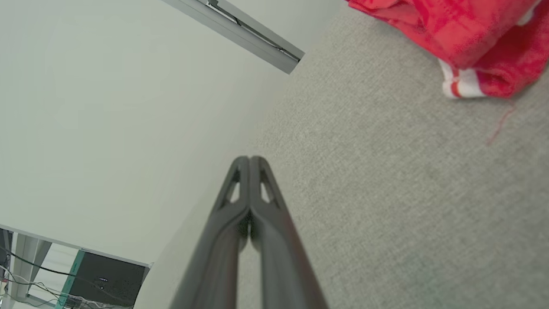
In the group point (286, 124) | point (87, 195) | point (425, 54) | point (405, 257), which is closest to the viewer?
point (405, 257)

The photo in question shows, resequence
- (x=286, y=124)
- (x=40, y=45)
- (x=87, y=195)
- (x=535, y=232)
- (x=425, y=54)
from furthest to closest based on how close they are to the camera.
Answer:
(x=87, y=195) > (x=40, y=45) > (x=286, y=124) > (x=425, y=54) > (x=535, y=232)

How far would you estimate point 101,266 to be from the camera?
157.7cm

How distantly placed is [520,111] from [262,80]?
2.007ft

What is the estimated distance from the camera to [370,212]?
17.7 cm

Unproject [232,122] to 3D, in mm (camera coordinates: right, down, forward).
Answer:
(-112, -88, 767)

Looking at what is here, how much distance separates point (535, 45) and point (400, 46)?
0.306 feet

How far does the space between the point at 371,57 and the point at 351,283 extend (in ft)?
0.556

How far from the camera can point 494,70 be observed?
0.132m

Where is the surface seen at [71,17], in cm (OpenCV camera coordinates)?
(-42.5, -28.7, 55.9)

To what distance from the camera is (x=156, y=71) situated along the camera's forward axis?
656 millimetres

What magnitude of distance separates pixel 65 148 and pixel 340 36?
803 mm

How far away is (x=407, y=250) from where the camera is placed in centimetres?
15.1

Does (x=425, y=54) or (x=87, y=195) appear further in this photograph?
(x=87, y=195)

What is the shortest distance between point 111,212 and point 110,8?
2.209 feet

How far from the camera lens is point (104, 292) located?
5.113ft

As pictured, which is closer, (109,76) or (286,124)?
(286,124)

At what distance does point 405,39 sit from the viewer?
0.211 metres

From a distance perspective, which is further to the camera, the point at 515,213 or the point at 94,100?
the point at 94,100

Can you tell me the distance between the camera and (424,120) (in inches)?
6.71

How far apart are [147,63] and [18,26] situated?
27.4 cm

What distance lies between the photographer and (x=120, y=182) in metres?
0.866

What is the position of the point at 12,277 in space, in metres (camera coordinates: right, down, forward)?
(-1.242, 0.587, 1.249)
